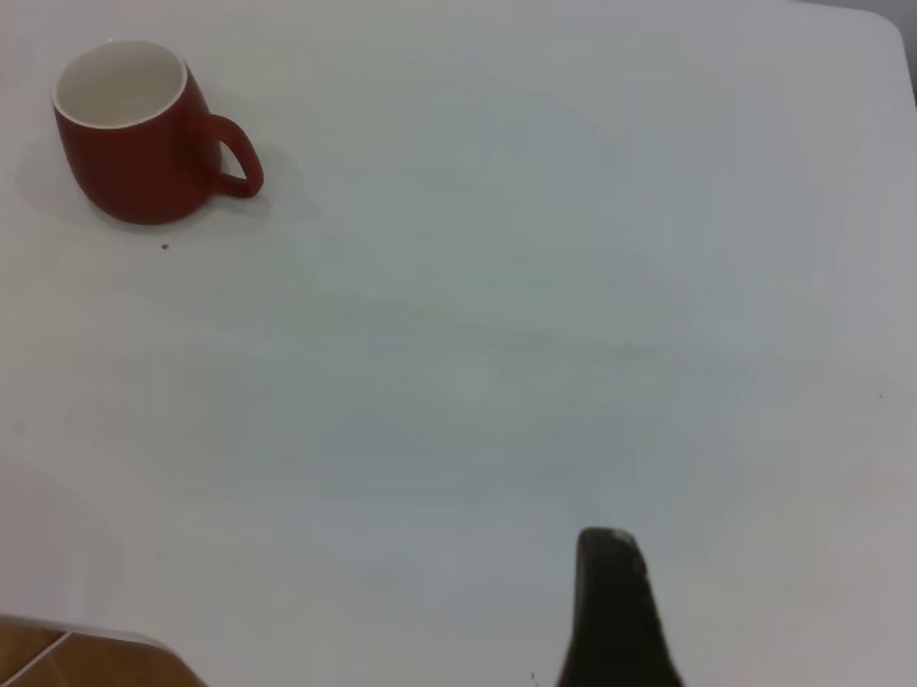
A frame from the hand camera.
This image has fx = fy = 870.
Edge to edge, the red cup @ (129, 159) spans 9.0 cm.
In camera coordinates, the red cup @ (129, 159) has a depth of 52.5 cm.
